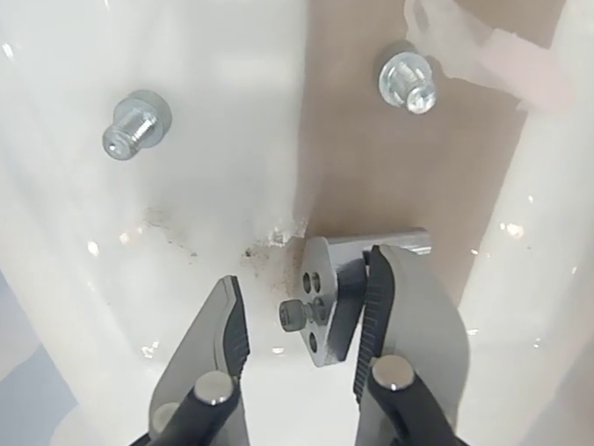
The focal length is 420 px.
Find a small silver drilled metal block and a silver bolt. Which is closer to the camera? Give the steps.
Small silver drilled metal block: at (322, 292), depth ≈ 12.5 cm
Silver bolt: at (134, 125), depth ≈ 9.8 cm
Depths: 9.8 < 12.5
Closer to the camera: silver bolt
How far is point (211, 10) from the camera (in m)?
0.095
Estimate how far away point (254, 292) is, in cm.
15.2
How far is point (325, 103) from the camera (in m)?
0.110
